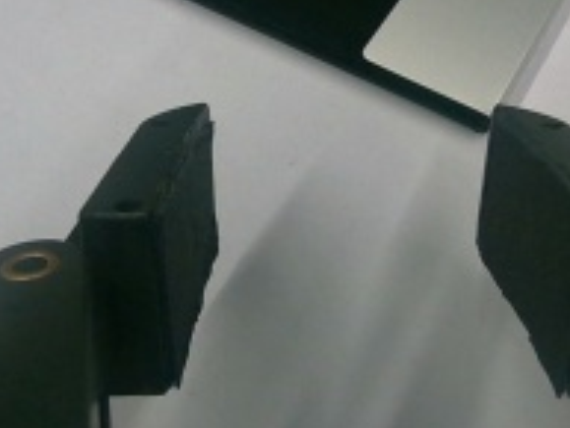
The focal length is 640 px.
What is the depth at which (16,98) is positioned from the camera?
13.8 cm

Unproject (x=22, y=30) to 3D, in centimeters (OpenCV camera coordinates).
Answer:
(-6.0, -4.2, 14.7)

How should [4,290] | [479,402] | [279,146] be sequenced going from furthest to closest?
[279,146]
[479,402]
[4,290]

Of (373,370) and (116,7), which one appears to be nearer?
(373,370)

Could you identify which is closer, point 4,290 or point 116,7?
point 4,290

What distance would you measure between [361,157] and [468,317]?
0.037m

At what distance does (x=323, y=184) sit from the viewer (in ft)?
0.405

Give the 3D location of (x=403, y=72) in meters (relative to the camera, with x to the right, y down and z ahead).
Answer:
(0.025, -0.030, 0.132)

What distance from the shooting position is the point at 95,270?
0.074m

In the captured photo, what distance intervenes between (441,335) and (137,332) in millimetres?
55

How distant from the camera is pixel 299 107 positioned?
0.432 ft

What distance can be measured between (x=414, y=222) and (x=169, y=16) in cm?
7.4

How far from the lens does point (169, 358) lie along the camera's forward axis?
0.078 metres

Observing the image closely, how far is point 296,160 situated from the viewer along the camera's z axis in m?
0.126

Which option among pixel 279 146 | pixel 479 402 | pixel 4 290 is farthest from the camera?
pixel 279 146

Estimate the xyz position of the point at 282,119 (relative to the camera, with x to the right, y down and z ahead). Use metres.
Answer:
(0.000, -0.019, 0.131)

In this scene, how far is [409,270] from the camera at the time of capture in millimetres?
115

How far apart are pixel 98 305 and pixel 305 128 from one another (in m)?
0.066

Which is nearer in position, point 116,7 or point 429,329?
point 429,329

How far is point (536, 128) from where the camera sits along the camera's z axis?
0.090m

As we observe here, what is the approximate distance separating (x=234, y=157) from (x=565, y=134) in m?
0.063

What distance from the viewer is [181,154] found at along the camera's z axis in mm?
85

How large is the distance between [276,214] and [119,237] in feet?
0.170
